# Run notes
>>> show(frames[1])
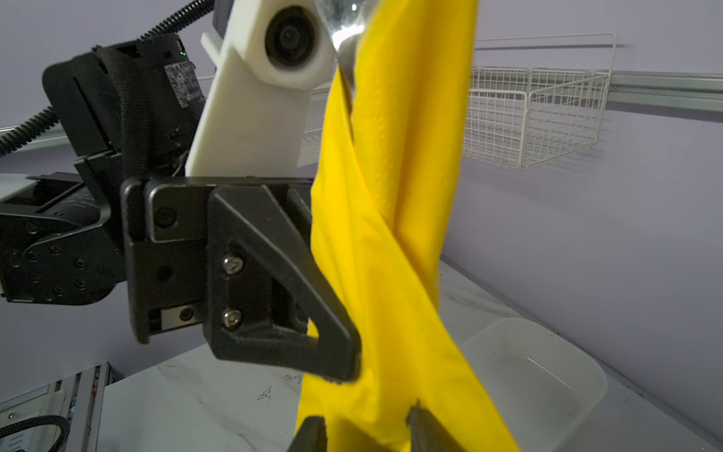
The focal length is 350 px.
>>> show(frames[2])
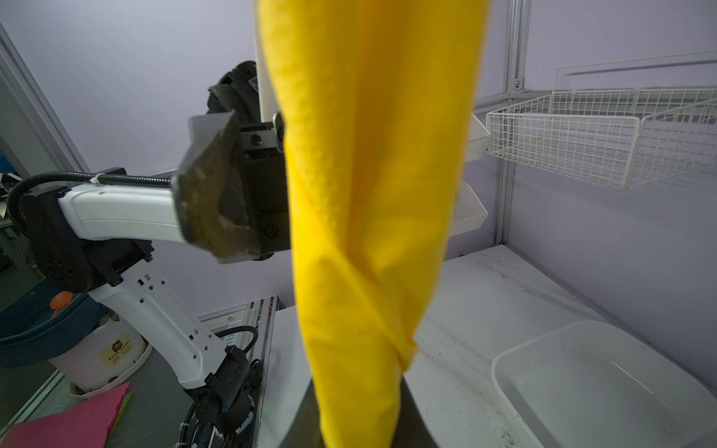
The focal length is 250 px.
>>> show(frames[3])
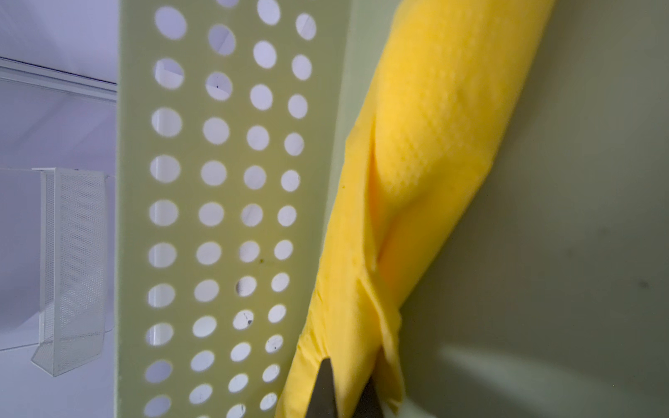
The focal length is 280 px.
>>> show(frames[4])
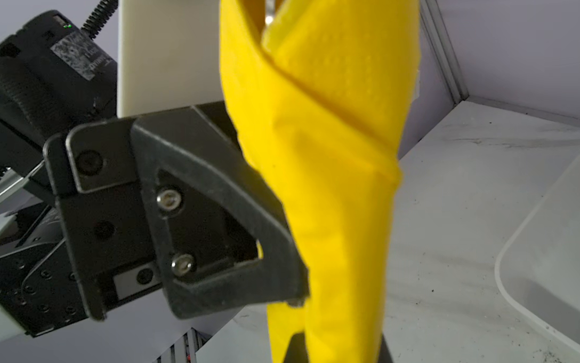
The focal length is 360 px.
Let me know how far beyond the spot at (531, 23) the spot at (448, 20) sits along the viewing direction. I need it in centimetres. ~16 cm
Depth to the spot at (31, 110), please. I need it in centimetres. ~19 cm
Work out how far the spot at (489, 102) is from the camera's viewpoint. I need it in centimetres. ~70 cm
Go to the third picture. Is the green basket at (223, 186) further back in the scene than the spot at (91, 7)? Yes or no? No
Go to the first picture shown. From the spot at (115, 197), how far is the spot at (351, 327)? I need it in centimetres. ~18 cm
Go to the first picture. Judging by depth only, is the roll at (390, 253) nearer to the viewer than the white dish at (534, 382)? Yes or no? Yes
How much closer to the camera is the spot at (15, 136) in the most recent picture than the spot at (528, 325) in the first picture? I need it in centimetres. 34 cm
